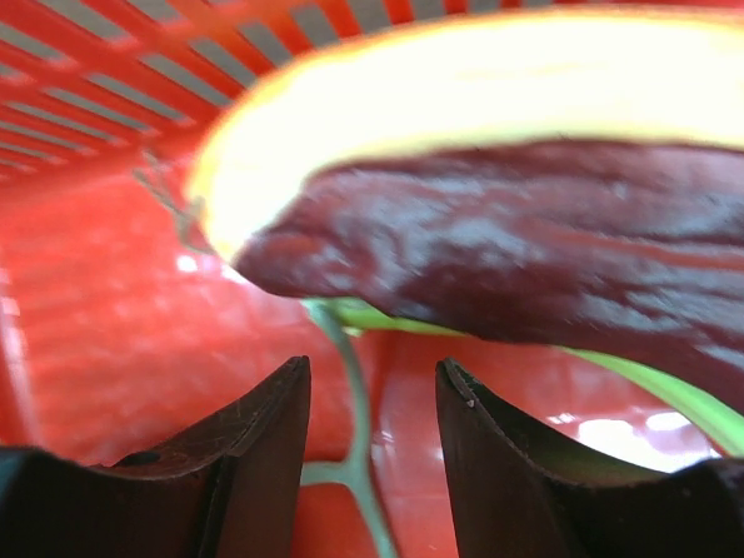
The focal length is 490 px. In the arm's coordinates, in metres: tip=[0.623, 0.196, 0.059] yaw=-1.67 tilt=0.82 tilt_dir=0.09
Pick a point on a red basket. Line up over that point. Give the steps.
Red basket: pixel (108, 334)
Going straight down, the gripper lands at: (389, 349)
Gap right in the picture ≈ -0.121 m
Gap up in the picture ≈ 0.002 m
Picture right, in the arm's axes = (cos(yaw), sin(yaw)) = (cos(-1.67), sin(-1.67)) = (-0.099, -0.995)
Picture up, in the arm's axes = (-sin(yaw), cos(yaw)) = (0.995, -0.099)
Move = gap right * picture right + gap up * picture up = -0.121 * (-0.099, -0.995) + 0.002 * (0.995, -0.099) = (0.014, 0.120) m
Target = tip + move = (0.623, 0.196) + (0.014, 0.120) = (0.637, 0.316) m
Length of the move = sqrt(0.014^2 + 0.120^2) = 0.121 m
Lined up to begin with (within 0.02 m)? 0.121 >= 0.02, so no
